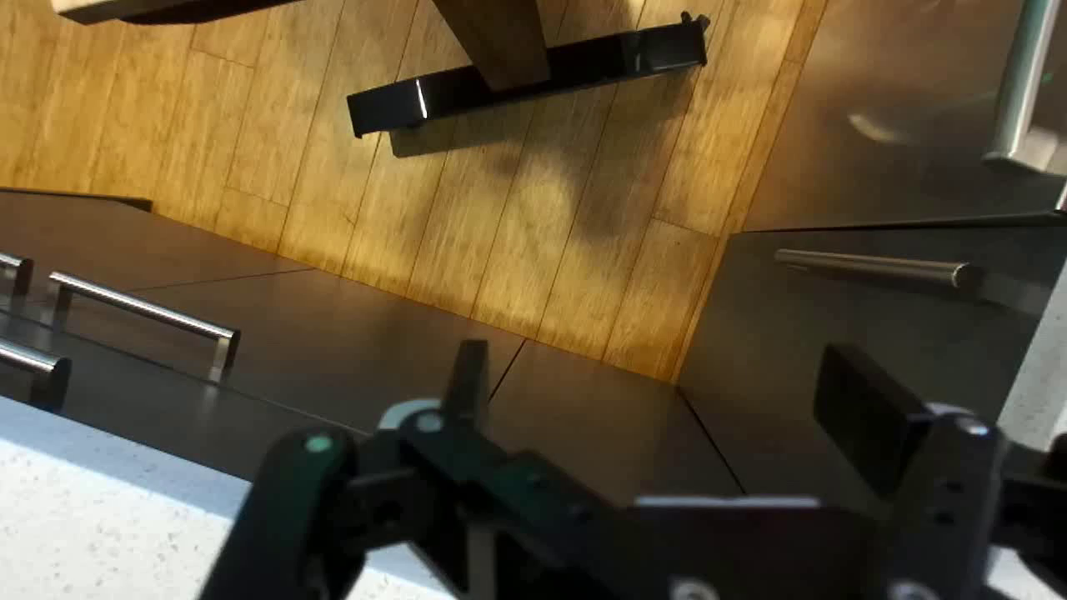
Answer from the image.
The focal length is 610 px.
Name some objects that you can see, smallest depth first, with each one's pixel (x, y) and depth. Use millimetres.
stainless steel appliance: [900, 112], 578 mm
dark brown cabinet: [317, 347], 691 mm
dark brown cabinet: [750, 369], 745 mm
black metal stand: [415, 102], 1063 mm

